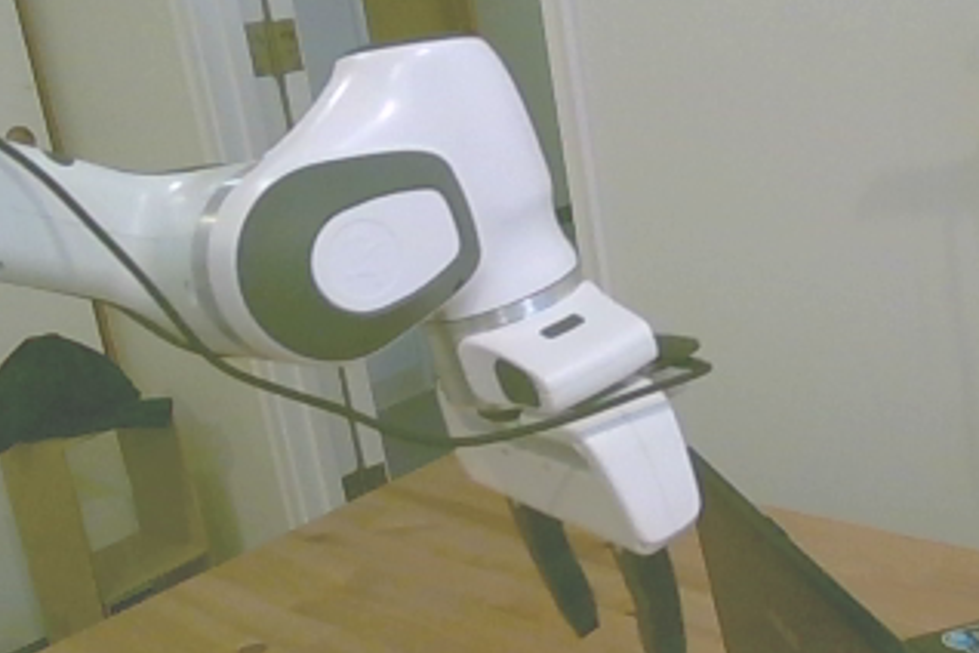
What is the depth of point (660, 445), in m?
0.57
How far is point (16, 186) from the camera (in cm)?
53.2
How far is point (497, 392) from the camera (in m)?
0.58
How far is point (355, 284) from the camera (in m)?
0.51
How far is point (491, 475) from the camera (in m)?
0.69
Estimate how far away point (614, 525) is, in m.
0.58
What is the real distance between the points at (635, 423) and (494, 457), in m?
0.14
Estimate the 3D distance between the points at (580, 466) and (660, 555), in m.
0.07
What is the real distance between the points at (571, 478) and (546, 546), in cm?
10.9
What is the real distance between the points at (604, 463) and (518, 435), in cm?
9.8
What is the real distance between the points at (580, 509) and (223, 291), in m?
0.20
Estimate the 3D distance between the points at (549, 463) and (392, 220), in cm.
16.1
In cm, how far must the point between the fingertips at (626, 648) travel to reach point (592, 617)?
4.1
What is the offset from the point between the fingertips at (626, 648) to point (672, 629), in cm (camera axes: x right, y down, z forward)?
2.6, -2.3, -4.7
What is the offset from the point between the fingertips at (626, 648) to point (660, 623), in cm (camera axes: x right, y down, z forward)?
1.9, -2.8, -5.4
